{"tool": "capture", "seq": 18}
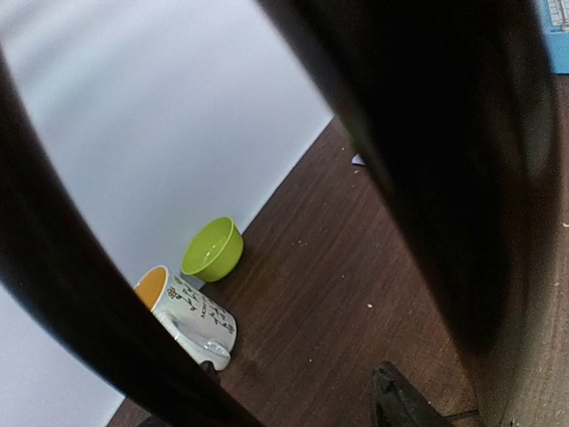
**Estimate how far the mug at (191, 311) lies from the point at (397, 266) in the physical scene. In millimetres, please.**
220 mm

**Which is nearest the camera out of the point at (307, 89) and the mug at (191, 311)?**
The mug at (191, 311)

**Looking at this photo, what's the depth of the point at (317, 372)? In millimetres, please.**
257 mm

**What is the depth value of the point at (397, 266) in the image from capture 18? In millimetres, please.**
287 mm

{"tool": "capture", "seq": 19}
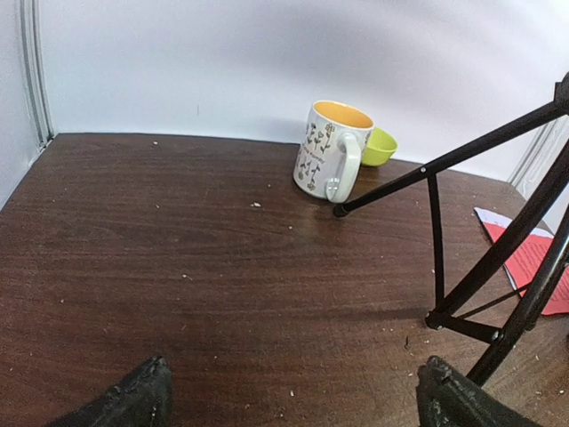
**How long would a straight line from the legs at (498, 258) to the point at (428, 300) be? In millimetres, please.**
136 mm

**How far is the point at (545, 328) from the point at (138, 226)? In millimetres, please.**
593 mm

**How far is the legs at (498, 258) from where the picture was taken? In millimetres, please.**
211 mm

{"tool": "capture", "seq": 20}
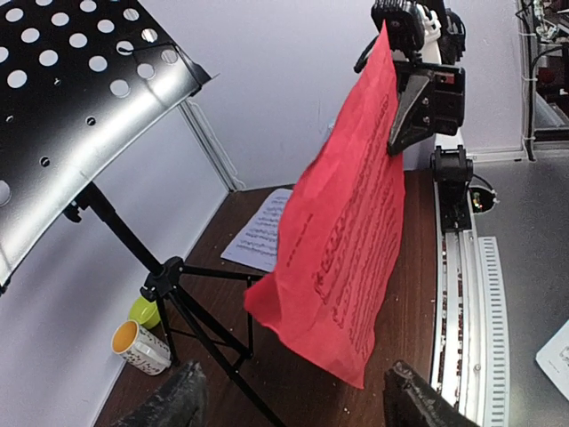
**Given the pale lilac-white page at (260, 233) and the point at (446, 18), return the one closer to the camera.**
The point at (446, 18)

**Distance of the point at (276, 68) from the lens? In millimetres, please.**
767 mm

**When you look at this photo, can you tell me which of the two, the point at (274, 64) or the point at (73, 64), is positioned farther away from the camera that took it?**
The point at (274, 64)

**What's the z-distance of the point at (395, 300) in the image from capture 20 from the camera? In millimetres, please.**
528 mm

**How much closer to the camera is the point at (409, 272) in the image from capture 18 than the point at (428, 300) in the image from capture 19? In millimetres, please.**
57 mm

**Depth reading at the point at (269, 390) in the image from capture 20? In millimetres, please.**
482 mm

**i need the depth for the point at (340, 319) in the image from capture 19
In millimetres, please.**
288 mm

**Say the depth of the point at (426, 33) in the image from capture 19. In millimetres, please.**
438 mm

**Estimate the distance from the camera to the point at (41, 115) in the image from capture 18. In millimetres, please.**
313 mm

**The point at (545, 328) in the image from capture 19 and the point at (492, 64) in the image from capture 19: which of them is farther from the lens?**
The point at (492, 64) in the image from capture 19

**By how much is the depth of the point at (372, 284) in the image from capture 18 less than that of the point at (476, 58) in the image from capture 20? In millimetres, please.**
276 mm

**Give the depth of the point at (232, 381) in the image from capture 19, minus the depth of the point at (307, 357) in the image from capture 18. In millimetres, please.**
-55 mm

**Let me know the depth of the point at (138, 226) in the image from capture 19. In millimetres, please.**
315 mm

